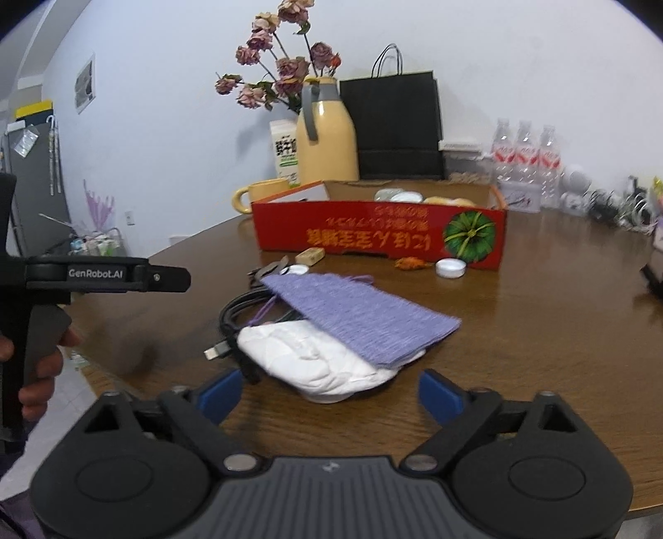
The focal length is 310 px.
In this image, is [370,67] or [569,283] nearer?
[569,283]

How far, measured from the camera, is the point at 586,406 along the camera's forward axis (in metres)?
0.13

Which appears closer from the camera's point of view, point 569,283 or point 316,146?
point 569,283

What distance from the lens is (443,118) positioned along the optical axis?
682mm

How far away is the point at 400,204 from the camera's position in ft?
1.05

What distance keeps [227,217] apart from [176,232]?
369 millimetres

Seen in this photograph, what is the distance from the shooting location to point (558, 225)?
0.48m

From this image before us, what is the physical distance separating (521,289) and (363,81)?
66.5 centimetres

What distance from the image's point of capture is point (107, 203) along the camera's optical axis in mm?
1485

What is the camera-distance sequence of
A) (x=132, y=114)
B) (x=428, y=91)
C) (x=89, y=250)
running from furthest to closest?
(x=89, y=250) → (x=132, y=114) → (x=428, y=91)

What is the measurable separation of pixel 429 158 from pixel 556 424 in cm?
70.7

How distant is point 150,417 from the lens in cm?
7.5

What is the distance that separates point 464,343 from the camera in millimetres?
209

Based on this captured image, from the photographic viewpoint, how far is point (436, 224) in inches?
12.37

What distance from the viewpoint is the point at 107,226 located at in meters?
1.58

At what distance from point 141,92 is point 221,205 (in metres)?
0.79

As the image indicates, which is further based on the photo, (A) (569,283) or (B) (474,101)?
(B) (474,101)

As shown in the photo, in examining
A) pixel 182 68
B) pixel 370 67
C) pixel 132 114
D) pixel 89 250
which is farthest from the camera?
pixel 89 250

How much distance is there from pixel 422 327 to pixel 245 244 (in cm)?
35.8

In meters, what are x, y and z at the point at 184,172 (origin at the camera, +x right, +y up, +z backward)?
(-0.632, 0.542, -1.131)

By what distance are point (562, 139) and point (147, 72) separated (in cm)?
165.0

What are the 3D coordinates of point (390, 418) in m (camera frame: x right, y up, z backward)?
(0.032, -0.066, -0.160)

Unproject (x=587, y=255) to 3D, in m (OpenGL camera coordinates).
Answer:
(0.382, 0.065, -0.339)
